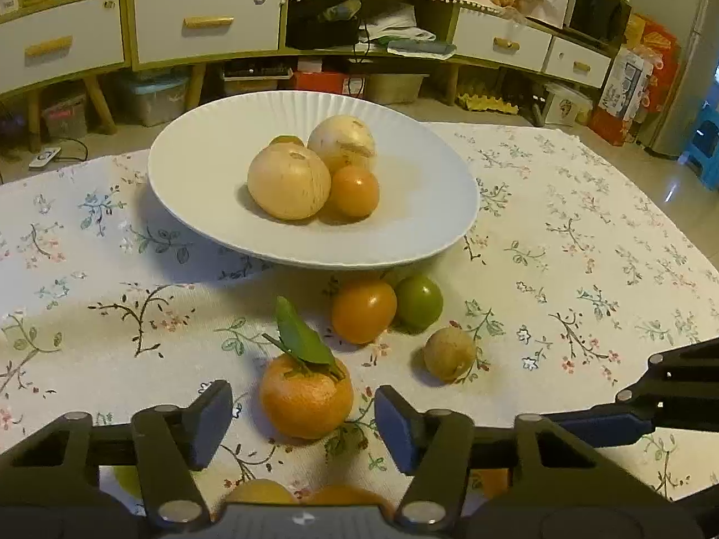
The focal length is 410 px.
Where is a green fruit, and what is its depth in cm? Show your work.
Position in the image: (421, 301)
Opposite edges: (418, 274), (420, 331)
Apparent span = sqrt((420 - 418)^2 + (331 - 274)^2) = 57 px
Actual span: about 3.0 cm
Distance = focal length * actual span / apparent span = 410 * 3.0 / 57 = 21.6 cm
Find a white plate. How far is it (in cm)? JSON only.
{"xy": [199, 158], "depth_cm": 25.9}
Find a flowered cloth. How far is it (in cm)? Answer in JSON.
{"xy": [30, 301], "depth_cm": 18.5}
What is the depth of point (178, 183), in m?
0.23
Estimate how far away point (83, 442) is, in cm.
7.9
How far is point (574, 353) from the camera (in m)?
0.20
